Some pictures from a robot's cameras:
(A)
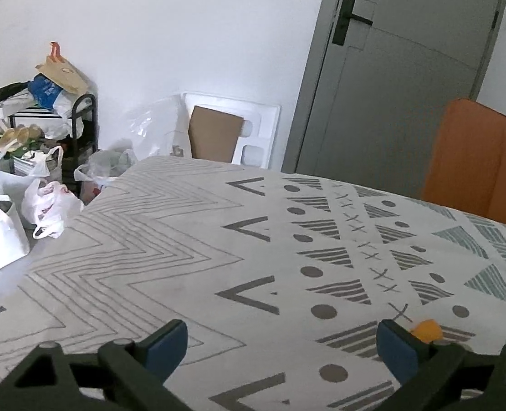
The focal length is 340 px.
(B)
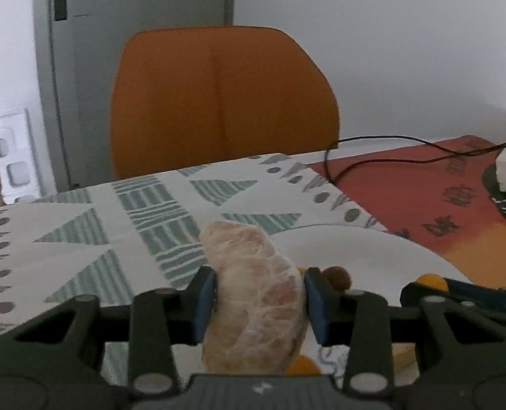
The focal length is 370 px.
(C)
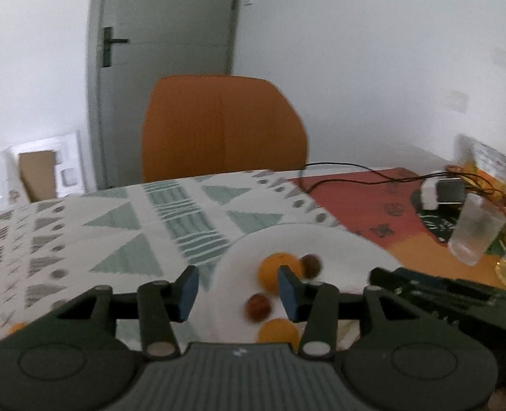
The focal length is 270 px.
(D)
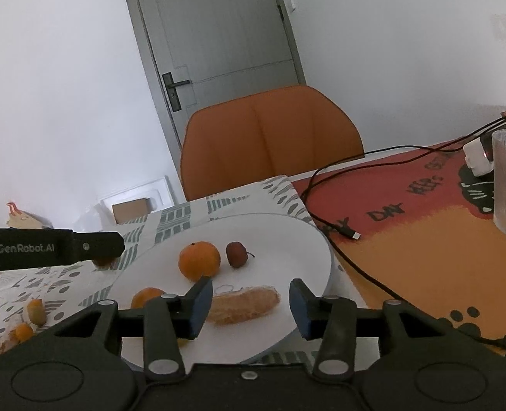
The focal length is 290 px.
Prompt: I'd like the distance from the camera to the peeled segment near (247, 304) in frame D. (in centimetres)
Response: approx. 20.8 cm

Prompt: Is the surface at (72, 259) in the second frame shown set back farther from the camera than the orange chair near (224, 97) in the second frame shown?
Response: nope

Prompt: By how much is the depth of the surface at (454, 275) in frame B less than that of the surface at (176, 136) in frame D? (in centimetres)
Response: 137.1 cm

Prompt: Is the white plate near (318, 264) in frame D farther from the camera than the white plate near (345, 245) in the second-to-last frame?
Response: nope

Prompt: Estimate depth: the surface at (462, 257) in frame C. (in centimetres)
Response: approx. 33.4 cm

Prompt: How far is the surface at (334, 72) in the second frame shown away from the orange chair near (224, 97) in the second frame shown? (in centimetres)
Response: approx. 52.9 cm

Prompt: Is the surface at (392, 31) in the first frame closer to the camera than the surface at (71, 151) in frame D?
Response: yep

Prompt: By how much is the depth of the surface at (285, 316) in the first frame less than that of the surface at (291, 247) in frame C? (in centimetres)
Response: 5.9 cm

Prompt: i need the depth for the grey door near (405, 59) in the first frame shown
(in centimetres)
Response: approx. 137.6 cm

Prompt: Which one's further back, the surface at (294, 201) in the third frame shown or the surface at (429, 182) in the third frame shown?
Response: the surface at (429, 182) in the third frame shown

